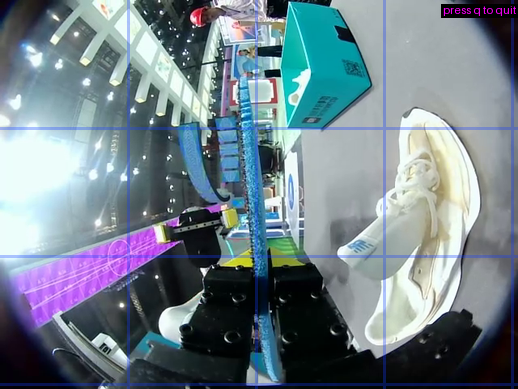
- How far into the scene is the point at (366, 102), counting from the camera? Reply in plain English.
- 29.7 cm, roughly.
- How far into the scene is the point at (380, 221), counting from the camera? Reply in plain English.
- 13.2 cm, roughly.
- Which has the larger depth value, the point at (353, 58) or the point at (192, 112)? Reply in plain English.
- The point at (192, 112) is the more distant one.
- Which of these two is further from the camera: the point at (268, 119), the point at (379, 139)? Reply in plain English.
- The point at (268, 119) is further.
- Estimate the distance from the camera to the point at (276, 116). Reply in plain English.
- Roughly 752.4 cm from the viewpoint.
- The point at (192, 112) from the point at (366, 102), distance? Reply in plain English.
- Looks like 875.7 cm.
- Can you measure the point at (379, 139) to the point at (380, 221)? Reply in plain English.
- About 22.9 cm apart.
